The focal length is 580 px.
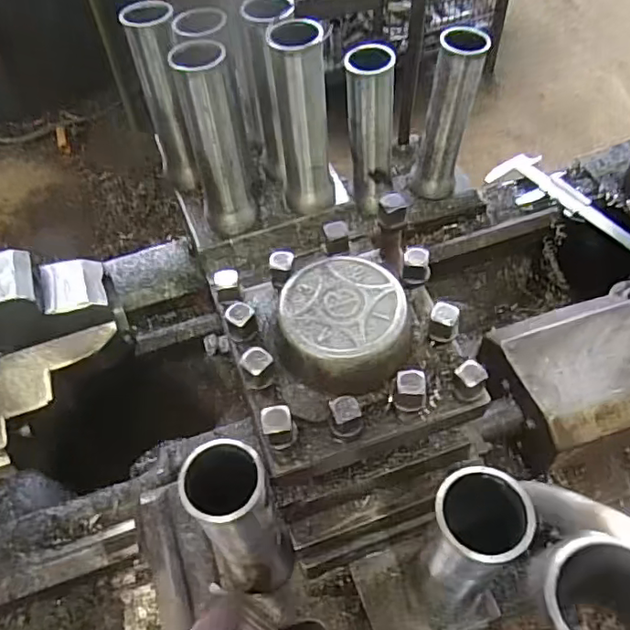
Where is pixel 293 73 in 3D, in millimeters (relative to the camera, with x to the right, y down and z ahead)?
(-19, -220, 536)

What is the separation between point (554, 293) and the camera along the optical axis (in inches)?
31.41

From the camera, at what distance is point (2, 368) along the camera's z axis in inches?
17.67

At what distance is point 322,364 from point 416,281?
0.335ft

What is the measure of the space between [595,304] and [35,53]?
2187 mm

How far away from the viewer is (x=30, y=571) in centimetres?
51.1

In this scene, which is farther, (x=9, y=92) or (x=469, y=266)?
(x=9, y=92)

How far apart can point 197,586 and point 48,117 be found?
2.12 m

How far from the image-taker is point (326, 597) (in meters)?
0.47

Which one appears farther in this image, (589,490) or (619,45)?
(619,45)

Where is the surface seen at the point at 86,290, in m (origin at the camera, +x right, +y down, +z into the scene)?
(-0.183, -0.020, 0.463)

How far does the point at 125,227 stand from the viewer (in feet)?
6.17

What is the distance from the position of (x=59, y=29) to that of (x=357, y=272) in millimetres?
2128

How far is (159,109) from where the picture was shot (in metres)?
0.62

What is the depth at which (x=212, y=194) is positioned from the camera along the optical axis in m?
0.61

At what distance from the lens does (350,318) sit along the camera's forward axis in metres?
0.36

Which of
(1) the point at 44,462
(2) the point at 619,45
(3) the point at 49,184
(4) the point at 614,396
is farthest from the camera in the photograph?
(2) the point at 619,45

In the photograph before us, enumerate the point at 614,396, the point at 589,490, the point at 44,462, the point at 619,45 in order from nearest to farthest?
the point at 614,396
the point at 589,490
the point at 44,462
the point at 619,45

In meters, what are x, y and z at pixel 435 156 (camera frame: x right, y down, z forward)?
(0.142, -0.186, 0.689)

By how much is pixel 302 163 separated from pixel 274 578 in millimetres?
400

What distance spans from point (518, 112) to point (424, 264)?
2.02 metres

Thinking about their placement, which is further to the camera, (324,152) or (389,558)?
(324,152)

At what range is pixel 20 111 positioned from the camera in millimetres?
2148
